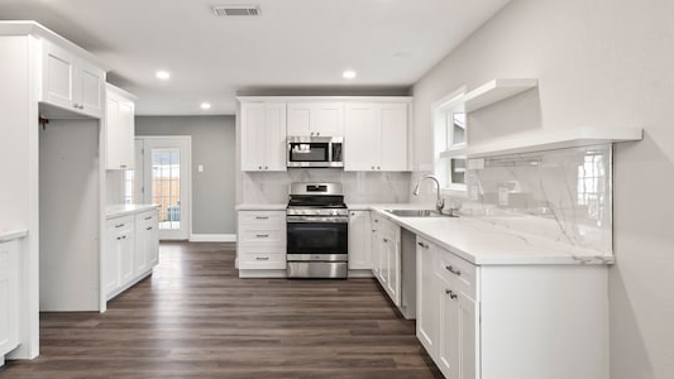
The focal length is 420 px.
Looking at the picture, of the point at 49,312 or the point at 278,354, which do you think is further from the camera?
the point at 49,312

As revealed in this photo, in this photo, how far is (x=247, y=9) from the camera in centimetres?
294

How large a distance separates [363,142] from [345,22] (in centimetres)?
235

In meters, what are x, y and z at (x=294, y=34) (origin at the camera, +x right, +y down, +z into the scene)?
(-0.37, -1.31, 3.48)

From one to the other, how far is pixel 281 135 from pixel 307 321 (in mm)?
2624

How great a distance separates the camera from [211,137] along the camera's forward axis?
25.7 ft

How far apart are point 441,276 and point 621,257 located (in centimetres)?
84

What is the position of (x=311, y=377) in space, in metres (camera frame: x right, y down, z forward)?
(-0.16, 1.14, 2.55)

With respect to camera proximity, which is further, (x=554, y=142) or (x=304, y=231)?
(x=304, y=231)

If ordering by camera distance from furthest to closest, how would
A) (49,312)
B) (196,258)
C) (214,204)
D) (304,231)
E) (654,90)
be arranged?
(214,204)
(196,258)
(304,231)
(49,312)
(654,90)

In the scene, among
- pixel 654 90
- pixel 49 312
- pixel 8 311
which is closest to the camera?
pixel 654 90

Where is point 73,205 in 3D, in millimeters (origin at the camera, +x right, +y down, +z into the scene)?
(-2331, 140, 3548)

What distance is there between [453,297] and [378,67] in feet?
9.90

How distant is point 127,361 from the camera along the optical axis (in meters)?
2.69

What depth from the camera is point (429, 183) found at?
191 inches

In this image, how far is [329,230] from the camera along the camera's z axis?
4995 millimetres

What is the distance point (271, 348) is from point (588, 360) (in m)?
1.92

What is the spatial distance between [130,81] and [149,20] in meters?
2.16

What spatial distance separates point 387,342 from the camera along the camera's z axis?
3.10 m

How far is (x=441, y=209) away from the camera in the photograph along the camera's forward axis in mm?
4107

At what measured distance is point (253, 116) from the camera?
17.4ft

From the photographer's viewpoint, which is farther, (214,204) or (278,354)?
(214,204)

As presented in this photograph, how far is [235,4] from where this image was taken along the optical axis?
2853 millimetres
